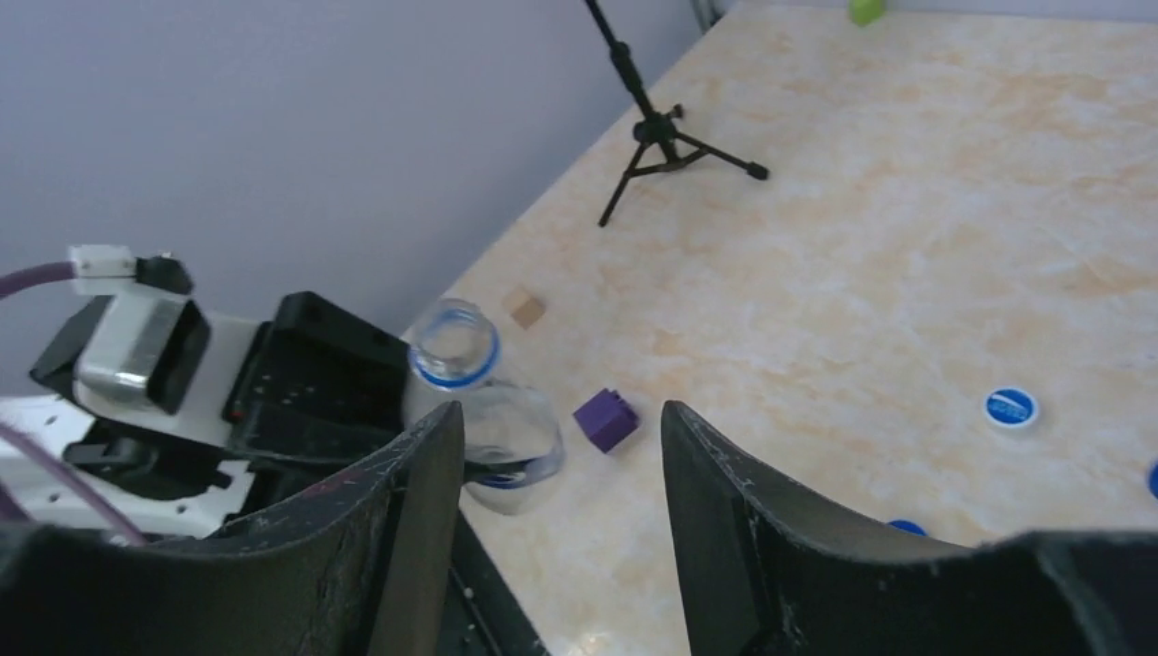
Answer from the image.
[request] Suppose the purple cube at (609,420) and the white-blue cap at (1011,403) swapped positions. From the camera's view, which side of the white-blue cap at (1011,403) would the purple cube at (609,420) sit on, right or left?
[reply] right
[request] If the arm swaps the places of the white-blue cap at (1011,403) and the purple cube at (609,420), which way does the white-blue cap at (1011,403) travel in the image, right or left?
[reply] left
